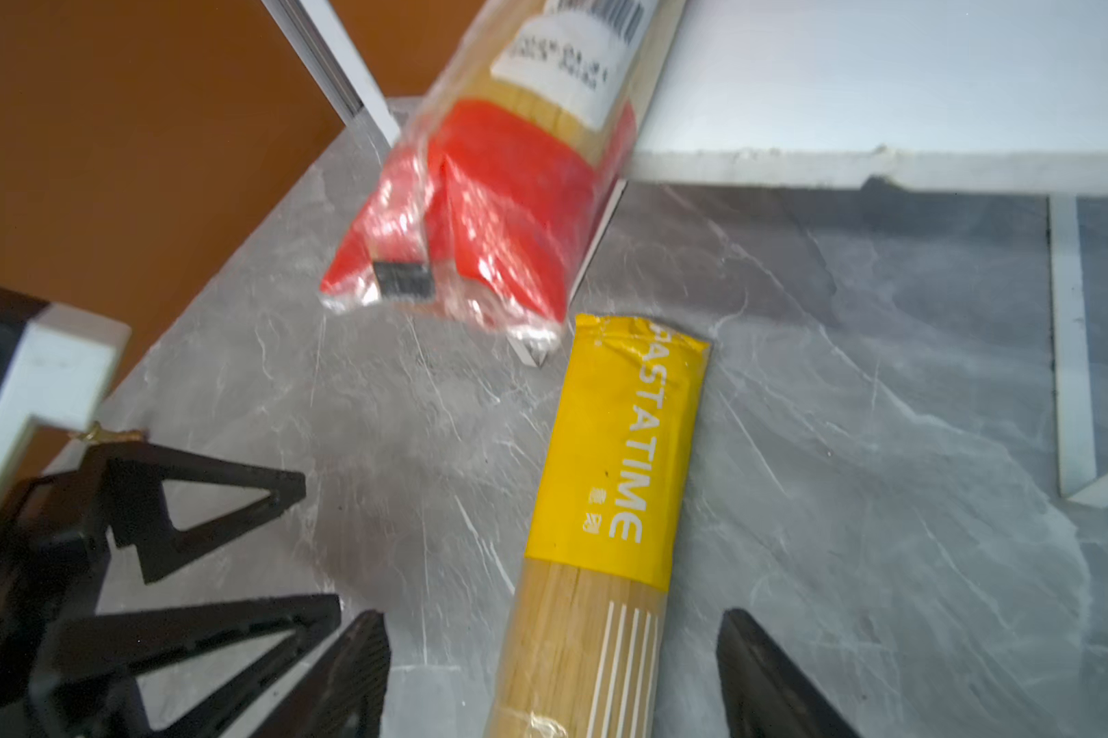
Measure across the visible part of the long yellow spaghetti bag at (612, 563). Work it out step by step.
Physical span ≈ 7.2 cm
Endpoints: (525, 550), (670, 573)
Span in pixels = sqrt((670 - 525)^2 + (573 - 550)^2) = 147 px
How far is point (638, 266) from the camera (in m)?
0.354
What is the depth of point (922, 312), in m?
0.267
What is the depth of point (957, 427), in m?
0.232
